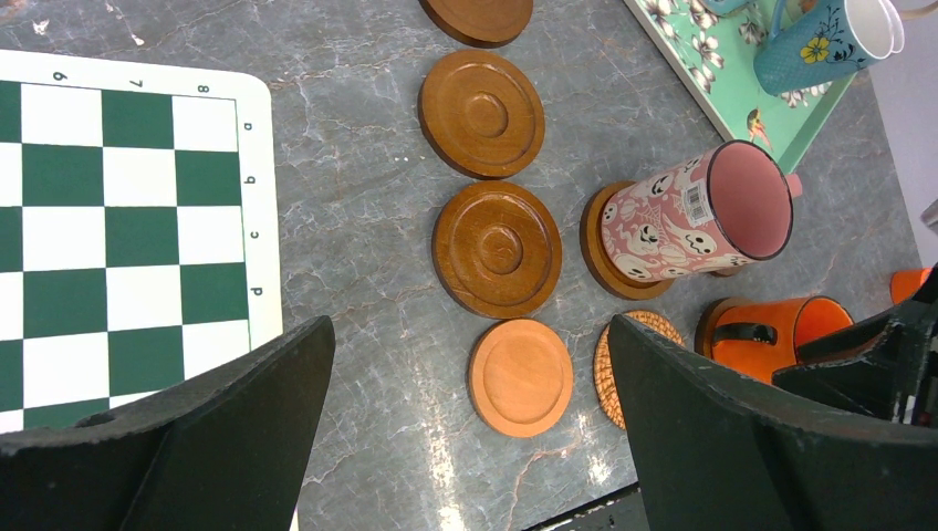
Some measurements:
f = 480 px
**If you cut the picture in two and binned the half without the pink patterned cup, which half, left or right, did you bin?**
Left

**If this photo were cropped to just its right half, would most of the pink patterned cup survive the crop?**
Yes

